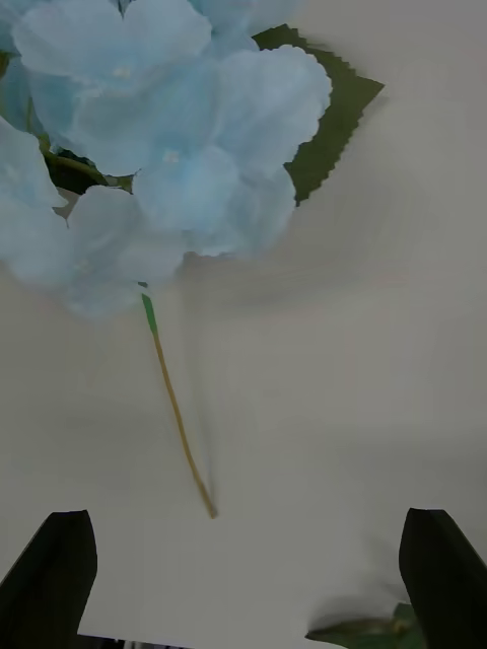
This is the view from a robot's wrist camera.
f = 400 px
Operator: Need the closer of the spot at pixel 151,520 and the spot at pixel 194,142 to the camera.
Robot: the spot at pixel 194,142
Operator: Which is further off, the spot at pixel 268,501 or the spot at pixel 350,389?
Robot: the spot at pixel 268,501
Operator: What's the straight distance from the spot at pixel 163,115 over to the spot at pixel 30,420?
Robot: 25.3 centimetres
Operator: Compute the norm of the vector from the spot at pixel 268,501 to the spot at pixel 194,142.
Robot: 24.2 centimetres
